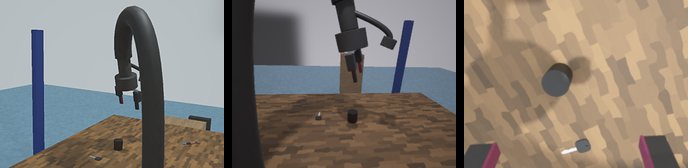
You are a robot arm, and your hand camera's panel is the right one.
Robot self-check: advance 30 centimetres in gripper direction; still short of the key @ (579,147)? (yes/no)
No
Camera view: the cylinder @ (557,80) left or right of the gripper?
Left
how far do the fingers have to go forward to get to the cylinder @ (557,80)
Around 14 centimetres
